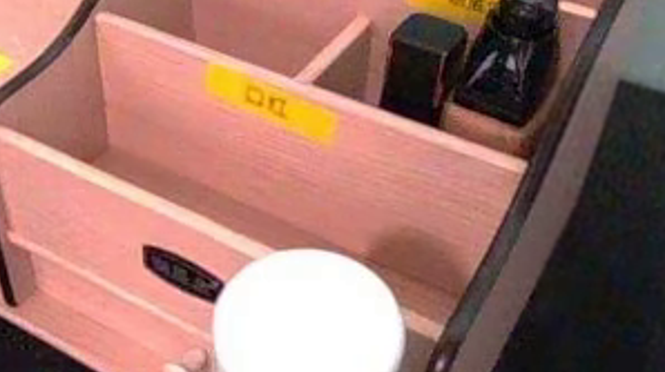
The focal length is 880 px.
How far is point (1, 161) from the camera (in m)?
0.29
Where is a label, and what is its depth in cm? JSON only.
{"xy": [253, 94], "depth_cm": 29.0}
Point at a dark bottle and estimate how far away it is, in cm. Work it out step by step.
Location: (514, 47)
Opposite edges: (481, 33), (554, 60)
Size in pixels = sqrt((554 - 481)**2 + (60 - 33)**2) = 78 px
Real size ~ 2.3 cm
Distance from the camera = focal length * real size / size in pixels = 880 * 2.3 / 78 = 25.9 cm
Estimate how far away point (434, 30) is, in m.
0.27
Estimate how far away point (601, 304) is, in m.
0.35
